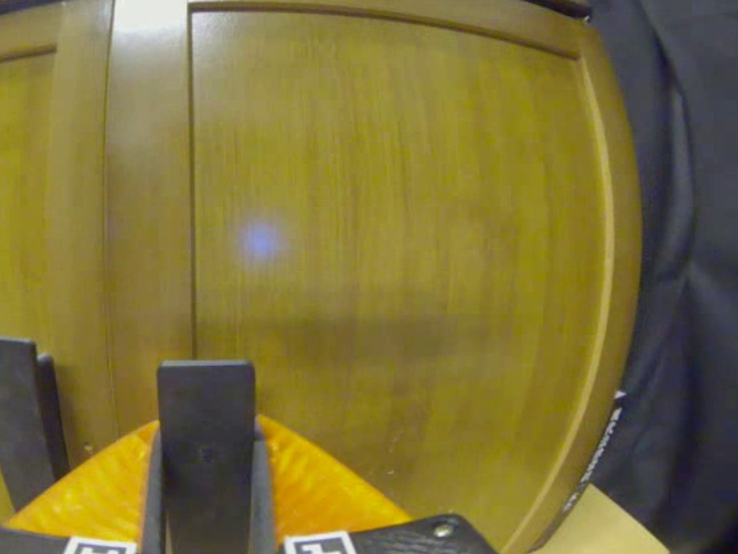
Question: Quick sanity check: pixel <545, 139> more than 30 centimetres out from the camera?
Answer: nope

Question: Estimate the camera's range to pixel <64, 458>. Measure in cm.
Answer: 12.8 centimetres

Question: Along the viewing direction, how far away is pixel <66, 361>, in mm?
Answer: 140 millimetres

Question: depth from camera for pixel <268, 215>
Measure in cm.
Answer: 16.3 centimetres

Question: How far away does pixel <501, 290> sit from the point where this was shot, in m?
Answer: 0.198 metres

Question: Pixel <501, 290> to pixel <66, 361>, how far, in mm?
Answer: 196 millimetres

